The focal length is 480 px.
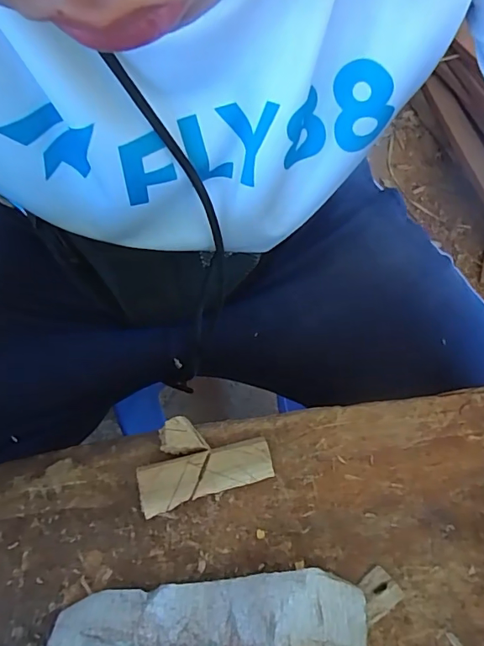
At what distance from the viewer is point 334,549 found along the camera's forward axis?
20.5 centimetres

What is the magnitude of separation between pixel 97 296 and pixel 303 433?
29.0 centimetres

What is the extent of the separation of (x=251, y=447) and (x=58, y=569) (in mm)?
98

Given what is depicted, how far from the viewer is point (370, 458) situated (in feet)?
0.74

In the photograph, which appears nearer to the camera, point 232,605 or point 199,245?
point 232,605

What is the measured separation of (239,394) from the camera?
98.4 cm

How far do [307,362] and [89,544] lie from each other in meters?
0.27

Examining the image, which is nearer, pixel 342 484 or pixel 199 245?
pixel 342 484

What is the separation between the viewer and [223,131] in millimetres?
265

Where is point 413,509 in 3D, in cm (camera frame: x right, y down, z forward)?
(7.6, 8.2, 21.2)

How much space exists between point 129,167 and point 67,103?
4.3 cm

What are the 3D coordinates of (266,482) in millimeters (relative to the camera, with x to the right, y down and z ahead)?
(11, 74, 221)

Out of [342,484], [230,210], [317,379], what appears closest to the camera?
[342,484]

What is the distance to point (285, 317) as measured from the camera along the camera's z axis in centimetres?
44.9

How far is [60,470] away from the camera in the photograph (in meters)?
0.23

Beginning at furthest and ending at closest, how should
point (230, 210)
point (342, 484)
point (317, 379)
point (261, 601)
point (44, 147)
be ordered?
point (317, 379), point (230, 210), point (44, 147), point (342, 484), point (261, 601)

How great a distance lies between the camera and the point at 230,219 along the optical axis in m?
0.30

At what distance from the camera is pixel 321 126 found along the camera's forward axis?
268mm

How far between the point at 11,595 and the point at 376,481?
16.6 cm

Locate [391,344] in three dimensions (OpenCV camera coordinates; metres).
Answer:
(0.135, 0.019, 0.432)

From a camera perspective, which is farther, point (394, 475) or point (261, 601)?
point (394, 475)

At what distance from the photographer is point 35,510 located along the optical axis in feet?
0.72

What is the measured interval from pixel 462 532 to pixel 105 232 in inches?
10.43
